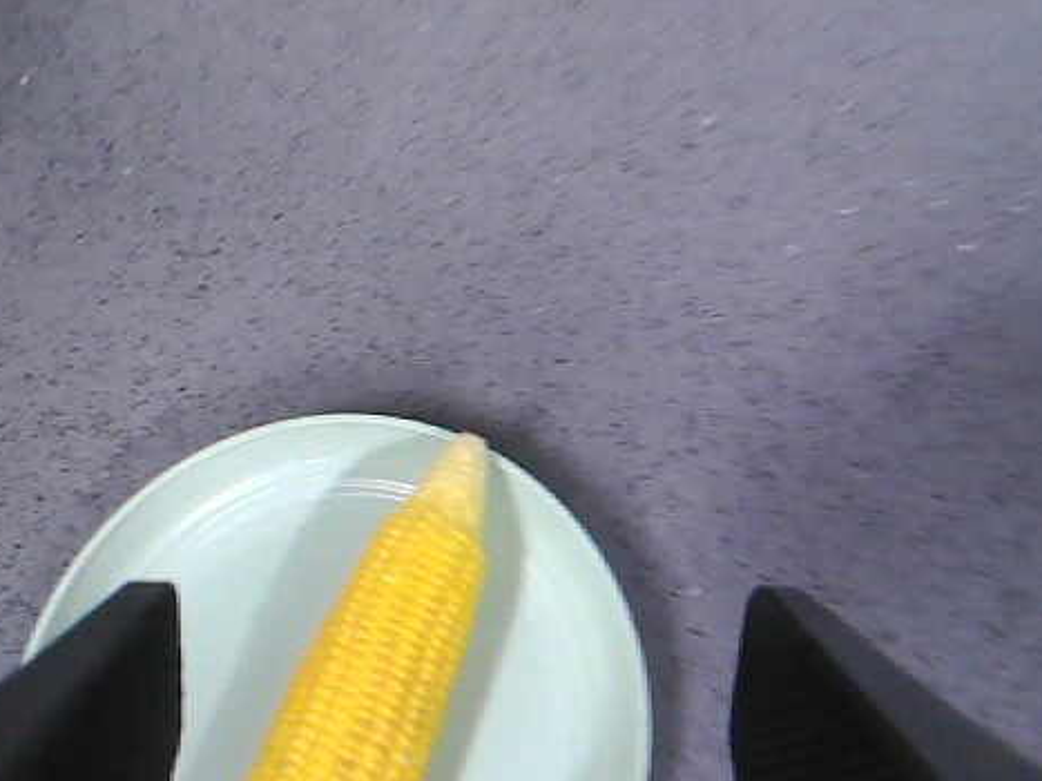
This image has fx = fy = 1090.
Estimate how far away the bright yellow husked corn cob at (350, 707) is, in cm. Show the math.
Real size ≈ 4.4 cm
Endpoints: (294, 684), (434, 742)
Size in pixels = √((434 − 294)² + (742 − 684)²) = 152 px
Depth = focal length × real size ÷ size in pixels = 1090 × 4.4 ÷ 152 = 31.6 cm
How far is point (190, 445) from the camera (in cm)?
39.8
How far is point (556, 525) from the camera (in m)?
0.352
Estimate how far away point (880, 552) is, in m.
0.368
